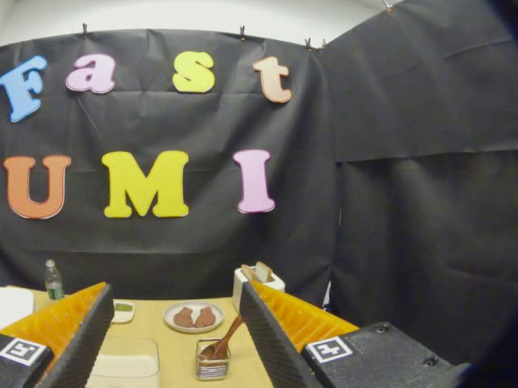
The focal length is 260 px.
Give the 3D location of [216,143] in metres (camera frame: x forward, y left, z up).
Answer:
(1.105, 0.184, 0.252)

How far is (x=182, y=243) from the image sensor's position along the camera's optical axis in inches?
40.36

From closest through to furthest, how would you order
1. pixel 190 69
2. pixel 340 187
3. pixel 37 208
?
pixel 37 208 → pixel 190 69 → pixel 340 187

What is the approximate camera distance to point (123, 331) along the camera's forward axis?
0.61 m

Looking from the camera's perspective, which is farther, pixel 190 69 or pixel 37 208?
pixel 190 69

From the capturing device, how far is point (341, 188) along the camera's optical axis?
1292mm

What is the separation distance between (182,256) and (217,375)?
0.64 meters

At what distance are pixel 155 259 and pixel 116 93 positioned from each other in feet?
2.78

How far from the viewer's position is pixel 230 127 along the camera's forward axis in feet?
3.73

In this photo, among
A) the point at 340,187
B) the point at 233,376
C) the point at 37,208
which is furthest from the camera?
the point at 340,187

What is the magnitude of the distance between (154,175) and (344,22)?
6.875ft

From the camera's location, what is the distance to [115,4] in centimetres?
104.7

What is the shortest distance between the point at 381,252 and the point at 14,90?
1861mm

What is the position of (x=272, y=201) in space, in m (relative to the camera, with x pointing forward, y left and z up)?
(1.188, -0.061, -0.037)

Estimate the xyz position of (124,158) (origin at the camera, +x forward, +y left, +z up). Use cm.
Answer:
(94.0, 54.3, 16.7)

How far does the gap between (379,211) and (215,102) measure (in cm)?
93.7

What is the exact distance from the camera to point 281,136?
4.017 feet

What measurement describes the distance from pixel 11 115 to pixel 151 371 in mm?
1255

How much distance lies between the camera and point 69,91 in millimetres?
824

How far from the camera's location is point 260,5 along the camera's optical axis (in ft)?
4.60

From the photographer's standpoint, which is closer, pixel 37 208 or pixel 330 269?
pixel 37 208

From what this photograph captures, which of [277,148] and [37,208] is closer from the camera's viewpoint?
[37,208]

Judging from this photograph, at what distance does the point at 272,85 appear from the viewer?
125.1 centimetres
